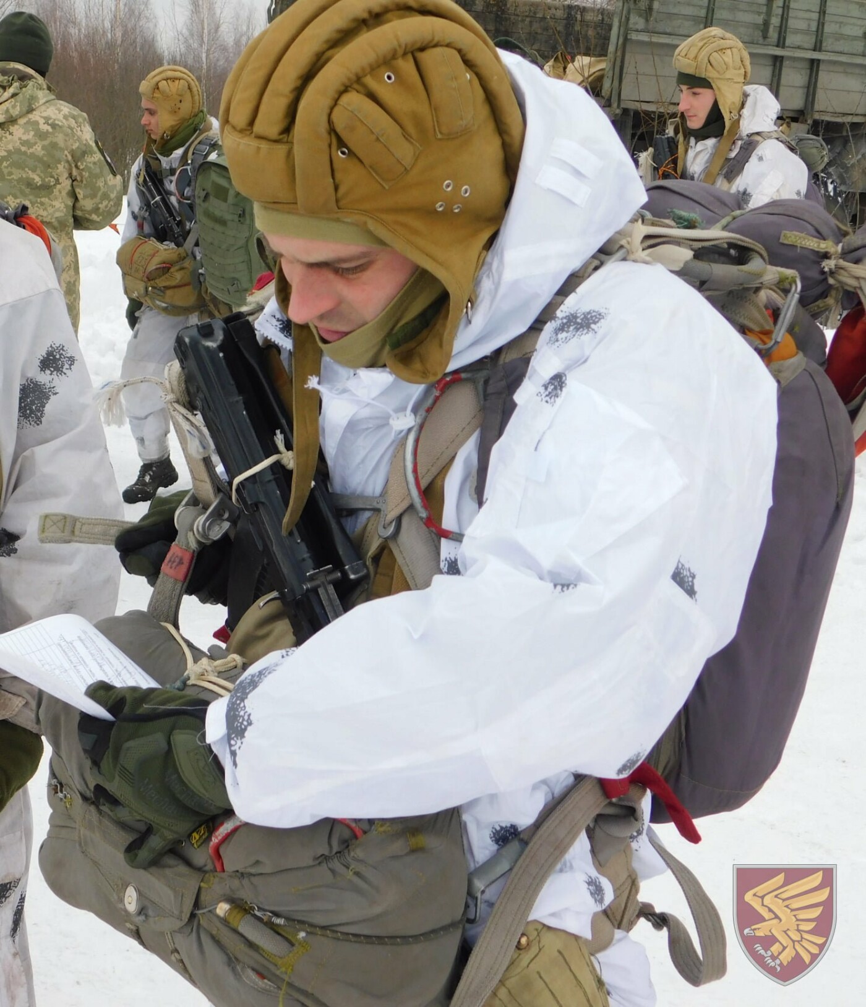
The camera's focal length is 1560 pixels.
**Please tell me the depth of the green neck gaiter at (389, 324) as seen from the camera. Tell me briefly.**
Seen from the camera, the green neck gaiter at (389, 324) lies at a depth of 1.46m.

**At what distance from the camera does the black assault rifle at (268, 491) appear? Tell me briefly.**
The estimated depth of the black assault rifle at (268, 491) from the camera is 1.61m.

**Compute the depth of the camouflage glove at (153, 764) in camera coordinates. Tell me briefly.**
Measured from the camera, the camouflage glove at (153, 764) is 1.39m away.

